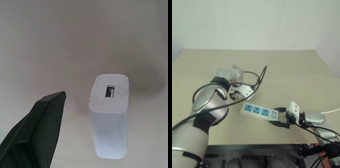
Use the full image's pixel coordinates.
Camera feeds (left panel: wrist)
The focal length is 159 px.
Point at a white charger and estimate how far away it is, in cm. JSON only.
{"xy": [109, 114], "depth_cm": 8.8}
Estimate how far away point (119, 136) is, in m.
0.10
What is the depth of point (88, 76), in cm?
11.8
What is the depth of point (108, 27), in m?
0.09
